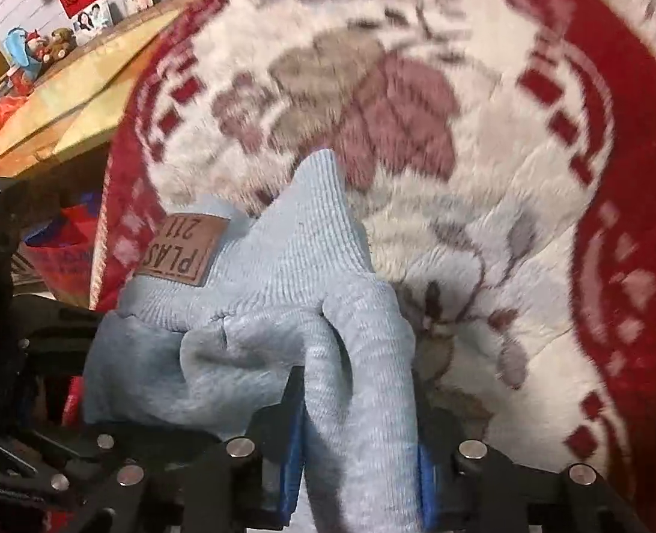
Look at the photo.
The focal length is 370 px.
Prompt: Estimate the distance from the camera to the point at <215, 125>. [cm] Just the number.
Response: 25

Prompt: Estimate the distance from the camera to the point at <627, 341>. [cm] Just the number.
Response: 18

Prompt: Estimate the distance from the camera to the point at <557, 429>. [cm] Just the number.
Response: 18

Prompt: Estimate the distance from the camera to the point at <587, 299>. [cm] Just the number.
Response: 20

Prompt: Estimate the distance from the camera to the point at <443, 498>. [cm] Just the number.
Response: 6

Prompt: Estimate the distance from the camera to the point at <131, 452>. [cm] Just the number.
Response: 11

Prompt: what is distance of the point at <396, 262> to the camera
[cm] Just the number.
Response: 24

